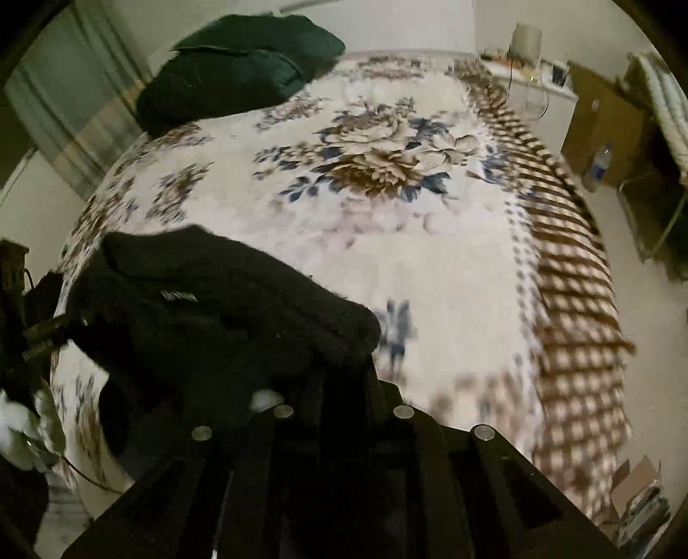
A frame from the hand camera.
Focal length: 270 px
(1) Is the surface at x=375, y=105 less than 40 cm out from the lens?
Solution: No.
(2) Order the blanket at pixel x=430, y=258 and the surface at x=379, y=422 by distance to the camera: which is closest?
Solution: The surface at x=379, y=422.
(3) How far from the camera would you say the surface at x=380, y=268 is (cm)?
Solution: 33.8 cm.
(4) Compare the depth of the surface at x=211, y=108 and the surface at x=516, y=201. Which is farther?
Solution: The surface at x=211, y=108.
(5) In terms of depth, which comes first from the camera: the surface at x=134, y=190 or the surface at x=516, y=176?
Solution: The surface at x=516, y=176.
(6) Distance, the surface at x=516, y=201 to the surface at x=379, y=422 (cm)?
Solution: 44.2 cm.
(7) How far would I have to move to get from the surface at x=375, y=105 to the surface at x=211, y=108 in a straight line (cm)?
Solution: 64.2 cm.
